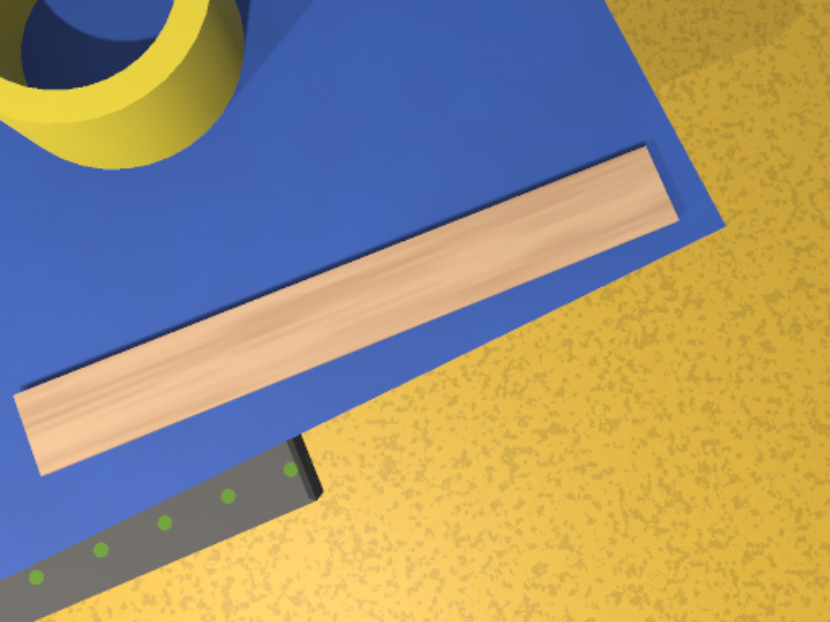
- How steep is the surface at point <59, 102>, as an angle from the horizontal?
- 0 deg.
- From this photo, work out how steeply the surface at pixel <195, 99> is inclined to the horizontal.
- 90 deg.
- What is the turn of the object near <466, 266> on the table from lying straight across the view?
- 22 deg.
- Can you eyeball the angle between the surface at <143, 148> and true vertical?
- 0 deg.
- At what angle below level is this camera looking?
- 84 deg.
